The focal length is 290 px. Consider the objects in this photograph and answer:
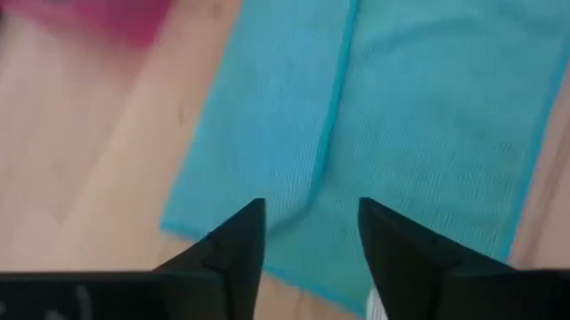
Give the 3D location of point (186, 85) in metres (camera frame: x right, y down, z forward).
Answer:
(-0.077, -0.059, 0.219)

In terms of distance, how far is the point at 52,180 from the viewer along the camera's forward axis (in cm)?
23.9

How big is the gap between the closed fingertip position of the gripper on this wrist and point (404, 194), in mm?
78

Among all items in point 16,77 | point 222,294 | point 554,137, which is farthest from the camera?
point 16,77

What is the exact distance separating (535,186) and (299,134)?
13.0cm

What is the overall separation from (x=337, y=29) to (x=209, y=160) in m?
0.12

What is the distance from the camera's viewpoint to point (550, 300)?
0.04 meters

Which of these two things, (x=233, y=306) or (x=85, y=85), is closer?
(x=233, y=306)

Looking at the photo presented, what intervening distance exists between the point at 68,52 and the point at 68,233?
165mm

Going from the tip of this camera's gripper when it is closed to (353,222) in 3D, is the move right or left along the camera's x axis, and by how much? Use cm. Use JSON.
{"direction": "right", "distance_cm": 2.8}

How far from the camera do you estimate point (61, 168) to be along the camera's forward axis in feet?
0.78

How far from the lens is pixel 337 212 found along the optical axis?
172mm

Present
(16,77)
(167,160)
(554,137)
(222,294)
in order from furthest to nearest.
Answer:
(16,77), (167,160), (554,137), (222,294)

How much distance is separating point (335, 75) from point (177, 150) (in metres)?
0.12

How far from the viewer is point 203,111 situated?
21.0 centimetres

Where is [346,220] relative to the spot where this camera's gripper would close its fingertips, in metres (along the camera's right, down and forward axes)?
(0.025, 0.015, 0.060)

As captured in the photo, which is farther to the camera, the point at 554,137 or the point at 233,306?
the point at 554,137

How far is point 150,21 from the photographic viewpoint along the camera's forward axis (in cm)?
23.2

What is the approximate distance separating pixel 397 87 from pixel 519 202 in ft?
0.29

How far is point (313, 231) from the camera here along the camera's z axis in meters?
0.17

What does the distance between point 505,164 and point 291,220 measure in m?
0.12

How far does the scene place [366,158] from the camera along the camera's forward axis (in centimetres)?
17.3

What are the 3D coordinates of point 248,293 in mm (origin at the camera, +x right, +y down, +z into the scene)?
(-10, 36, 78)

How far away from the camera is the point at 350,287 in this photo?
162mm

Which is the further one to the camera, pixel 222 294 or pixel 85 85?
pixel 85 85

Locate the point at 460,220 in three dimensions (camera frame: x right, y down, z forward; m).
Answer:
(0.093, 0.031, 0.153)

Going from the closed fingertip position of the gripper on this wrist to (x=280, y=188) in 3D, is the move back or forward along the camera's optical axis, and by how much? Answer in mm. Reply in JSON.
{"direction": "forward", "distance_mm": 73}
